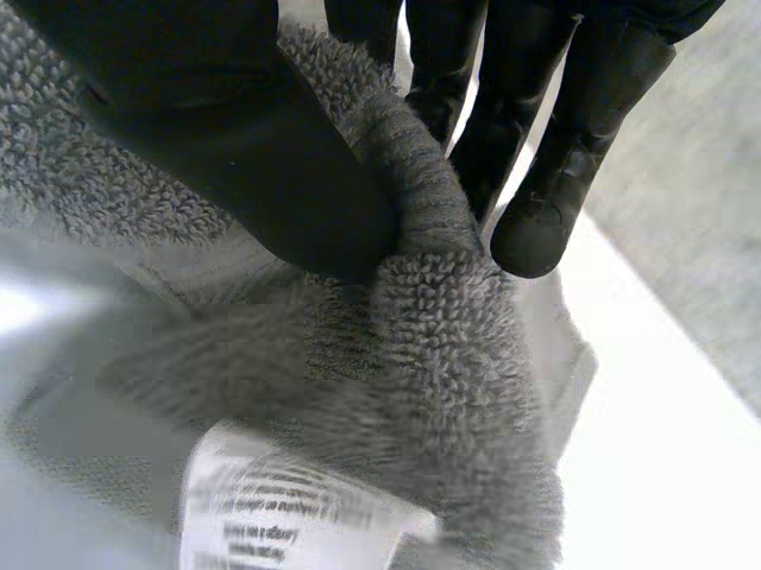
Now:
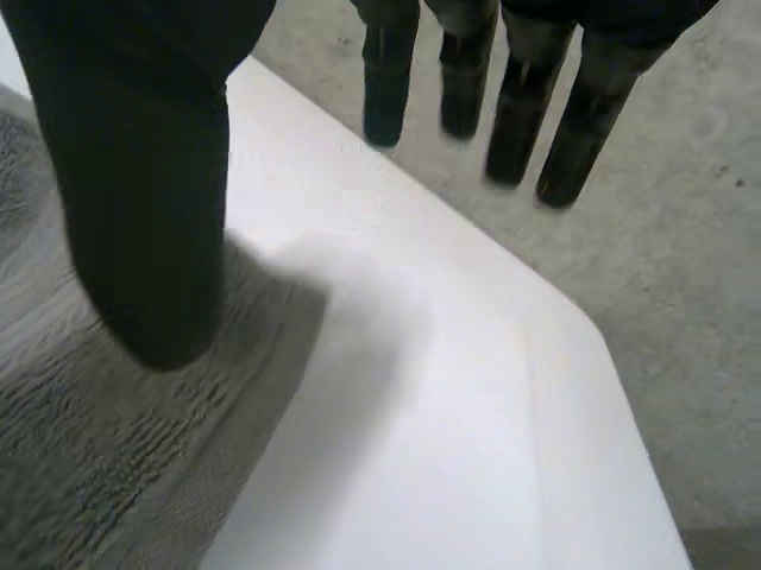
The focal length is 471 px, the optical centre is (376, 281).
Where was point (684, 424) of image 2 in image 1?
out of view
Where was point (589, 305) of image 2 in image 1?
out of view
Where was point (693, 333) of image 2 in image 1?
out of view
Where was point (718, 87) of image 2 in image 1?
out of view
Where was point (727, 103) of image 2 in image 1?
out of view
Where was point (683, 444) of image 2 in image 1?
out of view
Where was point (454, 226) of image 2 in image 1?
[659, 334]
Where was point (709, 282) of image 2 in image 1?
out of view
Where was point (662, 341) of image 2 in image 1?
out of view
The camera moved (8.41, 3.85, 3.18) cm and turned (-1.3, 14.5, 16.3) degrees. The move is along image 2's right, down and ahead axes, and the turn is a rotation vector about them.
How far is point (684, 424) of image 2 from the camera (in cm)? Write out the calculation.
Match in image 1: out of view, so can't triangulate
Depth ≈ 62.6 cm
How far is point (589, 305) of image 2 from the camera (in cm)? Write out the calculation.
Match in image 1: out of view, so can't triangulate
Depth ≈ 58.7 cm
